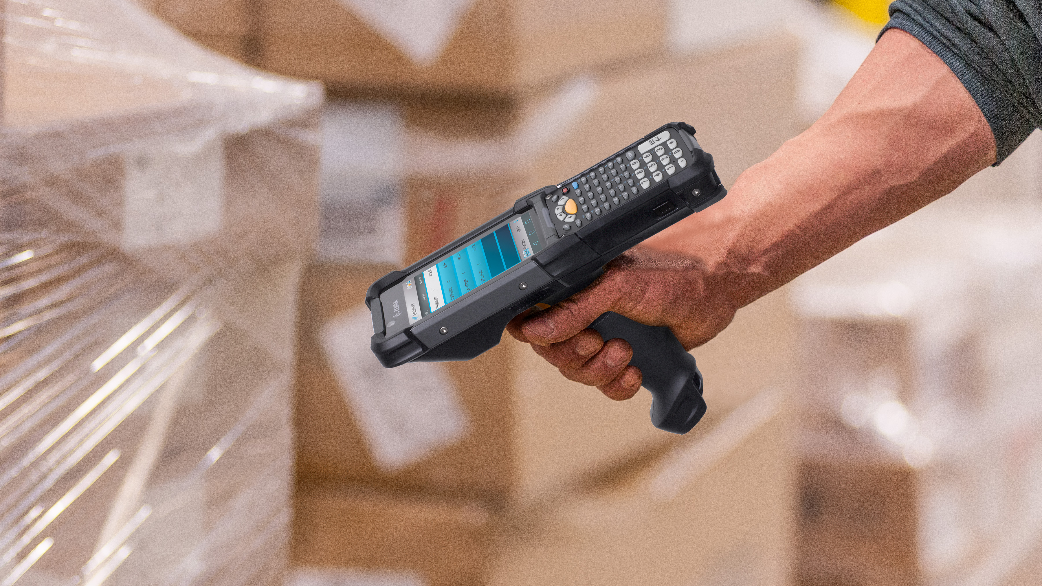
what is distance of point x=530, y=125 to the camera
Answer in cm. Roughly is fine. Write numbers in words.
one hundred twenty-four centimetres
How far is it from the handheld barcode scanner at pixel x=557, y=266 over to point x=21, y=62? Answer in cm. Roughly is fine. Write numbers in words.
thirty-four centimetres
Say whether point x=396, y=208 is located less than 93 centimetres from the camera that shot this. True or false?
false
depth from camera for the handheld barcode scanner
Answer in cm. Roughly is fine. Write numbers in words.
ninety-one centimetres
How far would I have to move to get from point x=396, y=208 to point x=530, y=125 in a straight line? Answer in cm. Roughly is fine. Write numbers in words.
thirteen centimetres
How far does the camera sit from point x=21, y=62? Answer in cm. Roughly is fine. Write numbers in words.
ninety-three centimetres
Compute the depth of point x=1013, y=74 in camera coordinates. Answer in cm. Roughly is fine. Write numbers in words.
ninety-two centimetres
